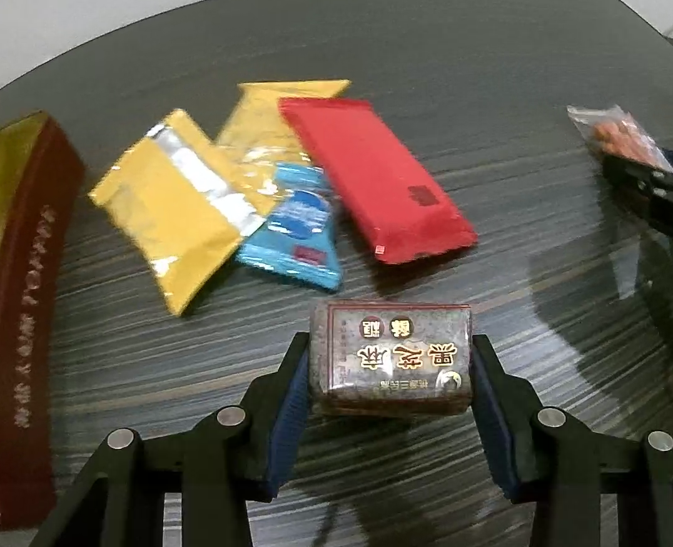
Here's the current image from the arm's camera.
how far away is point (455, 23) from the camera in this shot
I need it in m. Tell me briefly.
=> From the lens, point (455, 23) is about 0.293 metres away.
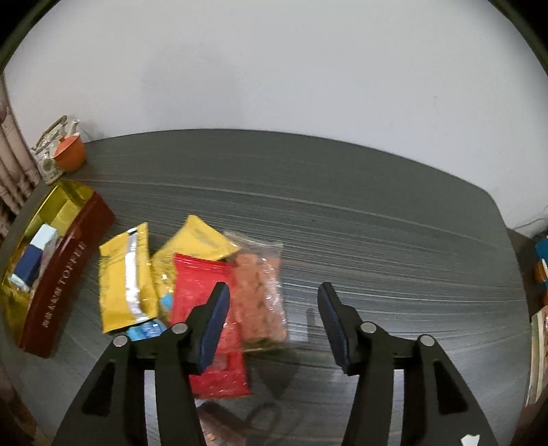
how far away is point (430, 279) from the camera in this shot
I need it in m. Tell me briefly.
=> From the lens, point (430, 279) is about 0.182 metres away.
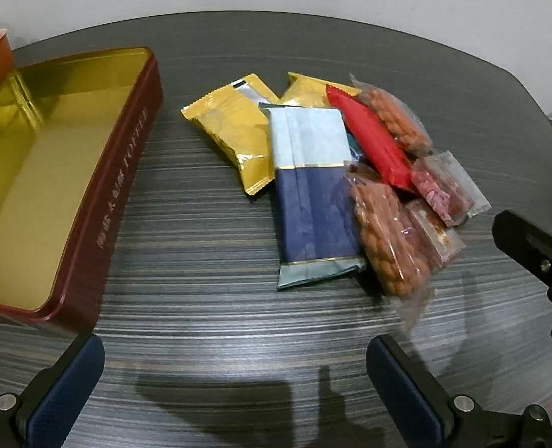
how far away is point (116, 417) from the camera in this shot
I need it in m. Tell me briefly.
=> From the lens, point (116, 417) is about 0.137 metres away.
